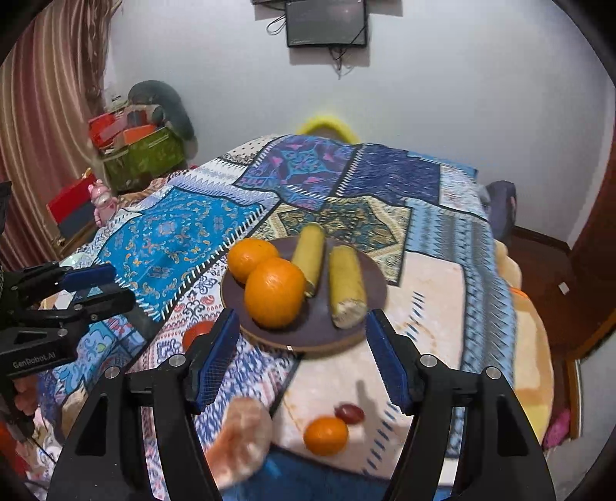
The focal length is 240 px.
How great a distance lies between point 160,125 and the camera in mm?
1186

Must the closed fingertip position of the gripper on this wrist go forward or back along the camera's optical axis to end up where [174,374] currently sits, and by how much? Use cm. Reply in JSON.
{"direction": "back", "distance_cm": 6.4}

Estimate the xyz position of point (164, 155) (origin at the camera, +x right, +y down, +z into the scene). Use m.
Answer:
(-0.883, -0.647, 1.266)

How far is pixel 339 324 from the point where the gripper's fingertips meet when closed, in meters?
0.107

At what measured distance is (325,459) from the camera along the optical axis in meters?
0.146

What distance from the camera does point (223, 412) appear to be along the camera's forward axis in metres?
0.179

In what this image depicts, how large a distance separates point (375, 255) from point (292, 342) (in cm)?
18.2

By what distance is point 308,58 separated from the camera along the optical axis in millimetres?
907

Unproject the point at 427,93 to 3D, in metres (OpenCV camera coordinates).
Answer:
(0.639, -0.813, 0.864)

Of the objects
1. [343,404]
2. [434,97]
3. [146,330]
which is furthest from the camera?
[434,97]

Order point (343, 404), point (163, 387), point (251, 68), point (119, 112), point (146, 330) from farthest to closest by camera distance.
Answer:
1. point (119, 112)
2. point (251, 68)
3. point (146, 330)
4. point (343, 404)
5. point (163, 387)

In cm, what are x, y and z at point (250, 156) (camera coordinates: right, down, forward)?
(-11.6, -22.9, 51.0)

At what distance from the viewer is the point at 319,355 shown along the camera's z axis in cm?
21.9

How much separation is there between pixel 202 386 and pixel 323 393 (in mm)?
161

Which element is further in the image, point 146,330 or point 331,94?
point 331,94

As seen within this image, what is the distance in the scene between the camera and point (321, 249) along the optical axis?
0.302 m

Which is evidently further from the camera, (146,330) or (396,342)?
(146,330)

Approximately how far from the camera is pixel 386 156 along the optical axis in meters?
0.505

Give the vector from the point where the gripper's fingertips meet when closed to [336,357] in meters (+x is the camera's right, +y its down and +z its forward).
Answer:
(0.034, 0.064, 0.088)

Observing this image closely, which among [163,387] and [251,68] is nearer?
[163,387]

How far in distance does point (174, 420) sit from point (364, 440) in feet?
0.602

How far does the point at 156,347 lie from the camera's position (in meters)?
0.224

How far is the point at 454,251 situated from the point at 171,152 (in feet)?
5.366

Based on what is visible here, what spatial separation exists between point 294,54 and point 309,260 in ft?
3.987

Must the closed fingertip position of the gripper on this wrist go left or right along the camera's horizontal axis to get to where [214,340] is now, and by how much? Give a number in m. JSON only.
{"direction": "left", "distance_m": 0.036}

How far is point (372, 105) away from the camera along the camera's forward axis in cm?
100.9

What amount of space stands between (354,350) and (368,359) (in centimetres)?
1.7
